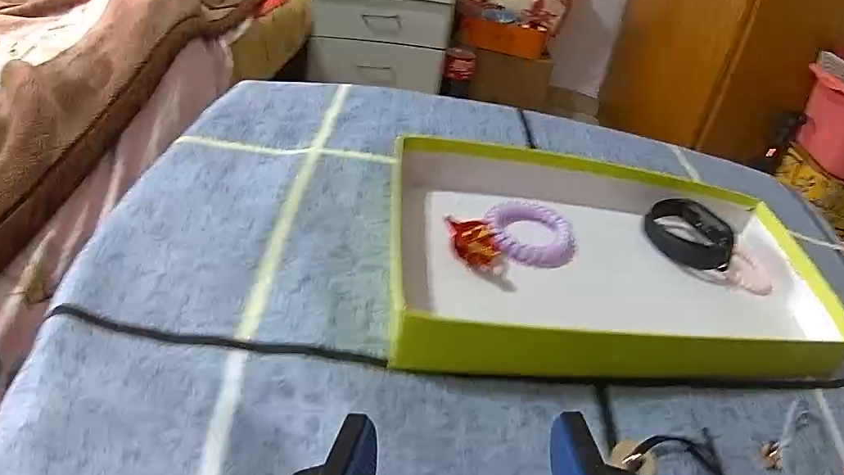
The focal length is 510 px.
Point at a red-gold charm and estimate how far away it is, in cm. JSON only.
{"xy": [472, 242], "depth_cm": 25.2}
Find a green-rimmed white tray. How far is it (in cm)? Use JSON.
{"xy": [598, 350], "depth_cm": 20.2}
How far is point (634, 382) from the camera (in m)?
0.222
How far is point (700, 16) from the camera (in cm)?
101.7
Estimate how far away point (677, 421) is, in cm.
20.9
